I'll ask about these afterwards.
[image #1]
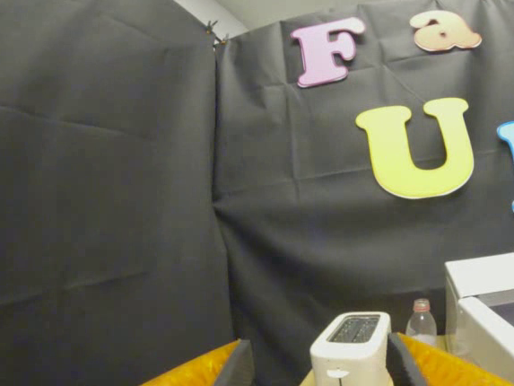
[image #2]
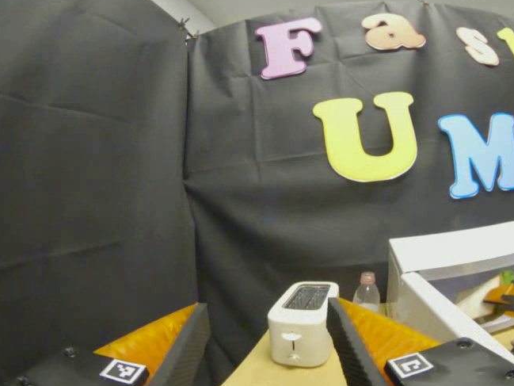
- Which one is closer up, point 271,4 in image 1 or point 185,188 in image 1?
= point 185,188 in image 1
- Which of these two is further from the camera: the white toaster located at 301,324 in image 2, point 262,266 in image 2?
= point 262,266 in image 2
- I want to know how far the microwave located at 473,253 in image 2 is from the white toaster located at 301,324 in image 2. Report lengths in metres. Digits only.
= 0.403
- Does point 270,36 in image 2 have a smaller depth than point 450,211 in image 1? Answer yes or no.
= no
